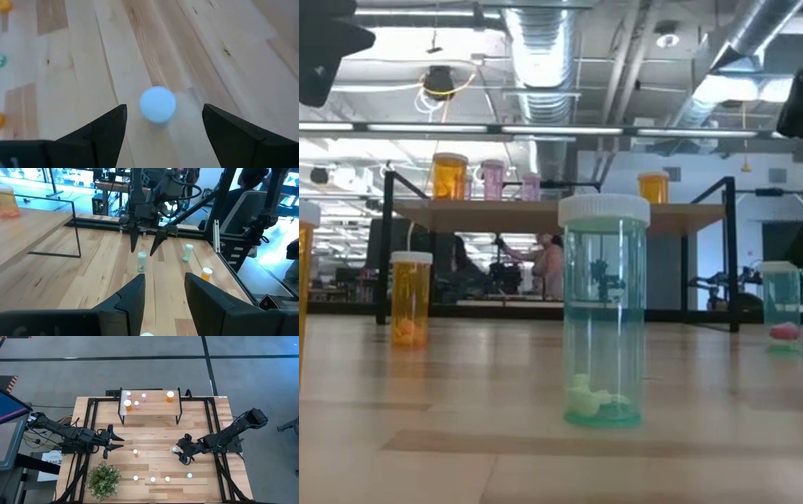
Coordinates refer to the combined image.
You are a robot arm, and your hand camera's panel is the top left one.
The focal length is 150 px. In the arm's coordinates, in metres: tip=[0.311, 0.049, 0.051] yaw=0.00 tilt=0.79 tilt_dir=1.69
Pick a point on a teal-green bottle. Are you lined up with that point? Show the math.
Teal-green bottle: pixel (2, 60)
Going straight down, the gripper lands at: (166, 110)
Offset right in the image ≈ -0.220 m
Offset up in the image ≈ 0.086 m
Image right, in the arm's axes = (cos(yaw), sin(yaw)) = (cos(0.00), sin(0.00)) = (1.000, 0.000)
Image up, in the arm's axes = (-sin(yaw), cos(yaw)) = (0.000, 1.000)
Move = offset right × image right + offset up × image up = -0.220 × (1.000, 0.000) + 0.086 × (0.000, 1.000) = (-0.220, 0.086) m
New position = tip + move = (0.311, 0.049) + (-0.220, 0.086) = (0.091, 0.135) m
Distance to move = √((-0.220)² + 0.086²) = 0.236 m
Lined up (within 0.02 m)? 0.236 ≥ 0.02, so no
